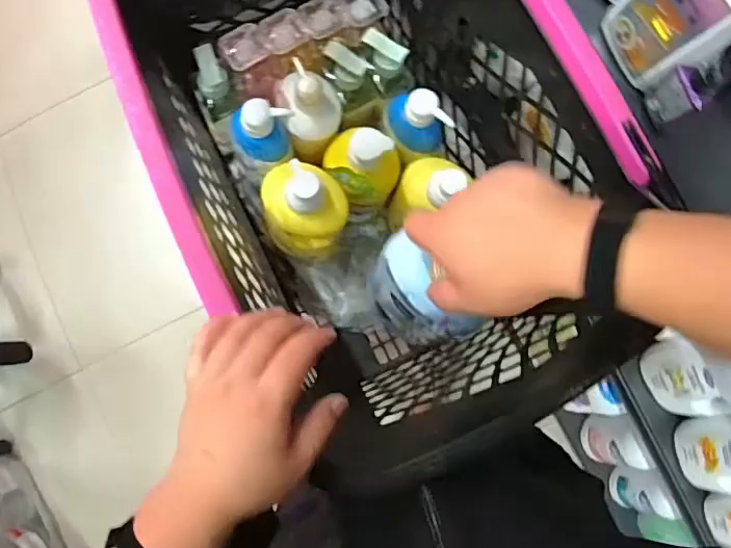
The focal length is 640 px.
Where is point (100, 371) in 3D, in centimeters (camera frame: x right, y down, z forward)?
(-55.9, 21.4, 125.9)

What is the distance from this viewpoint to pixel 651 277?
12.21 inches

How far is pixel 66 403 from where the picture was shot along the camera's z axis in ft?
4.158

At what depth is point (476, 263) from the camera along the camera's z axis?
1.253ft

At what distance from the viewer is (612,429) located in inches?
46.62

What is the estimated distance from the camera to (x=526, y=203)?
1.199ft

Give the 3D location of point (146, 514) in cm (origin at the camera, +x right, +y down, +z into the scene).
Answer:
(-14.0, 15.3, 36.8)

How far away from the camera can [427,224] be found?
16.30 inches

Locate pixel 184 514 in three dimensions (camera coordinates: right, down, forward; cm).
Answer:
(-11.3, 14.8, 36.3)

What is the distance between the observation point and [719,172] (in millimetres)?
627

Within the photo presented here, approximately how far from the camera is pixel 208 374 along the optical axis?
1.326ft

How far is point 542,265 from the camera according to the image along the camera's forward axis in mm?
351
